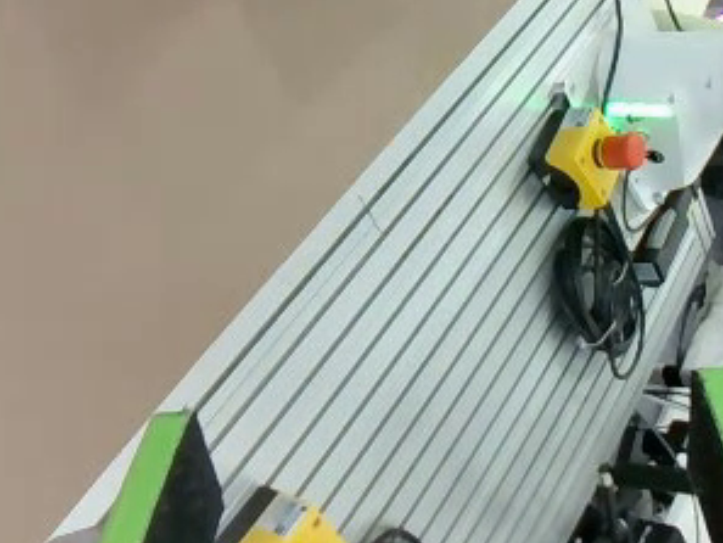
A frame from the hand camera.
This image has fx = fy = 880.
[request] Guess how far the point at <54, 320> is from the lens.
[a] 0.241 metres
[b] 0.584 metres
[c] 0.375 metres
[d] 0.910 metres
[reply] c
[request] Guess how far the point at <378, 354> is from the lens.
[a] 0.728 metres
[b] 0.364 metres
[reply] a
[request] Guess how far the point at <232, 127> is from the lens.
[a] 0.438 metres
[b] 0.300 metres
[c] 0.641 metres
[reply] a
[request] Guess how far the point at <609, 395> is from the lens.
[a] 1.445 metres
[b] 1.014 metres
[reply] b
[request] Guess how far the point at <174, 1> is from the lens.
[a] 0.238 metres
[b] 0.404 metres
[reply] b
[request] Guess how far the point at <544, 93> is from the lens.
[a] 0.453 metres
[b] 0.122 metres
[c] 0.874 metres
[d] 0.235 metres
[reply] c
